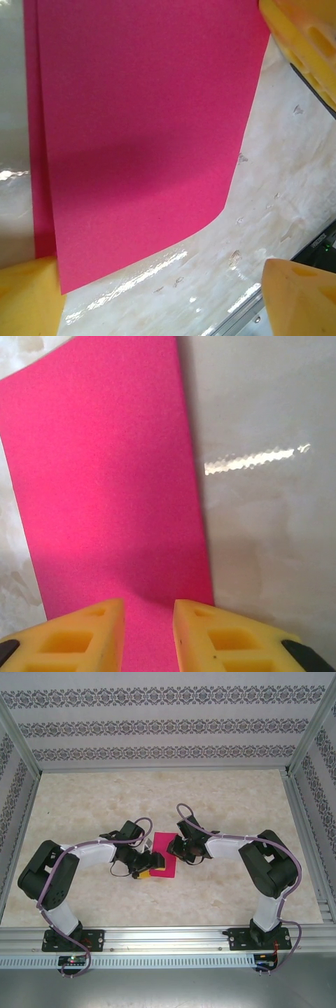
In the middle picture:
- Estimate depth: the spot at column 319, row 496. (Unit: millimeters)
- 63mm, roughly.
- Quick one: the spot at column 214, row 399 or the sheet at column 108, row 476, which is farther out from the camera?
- The sheet at column 108, row 476 lies farther out.
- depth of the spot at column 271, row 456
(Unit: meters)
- The camera is 0.066m from the spot at column 271, row 456.
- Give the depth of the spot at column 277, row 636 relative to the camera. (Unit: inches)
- 2.6in or so.
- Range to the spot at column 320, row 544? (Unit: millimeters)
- It's about 65mm away.
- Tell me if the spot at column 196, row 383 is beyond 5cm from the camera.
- yep
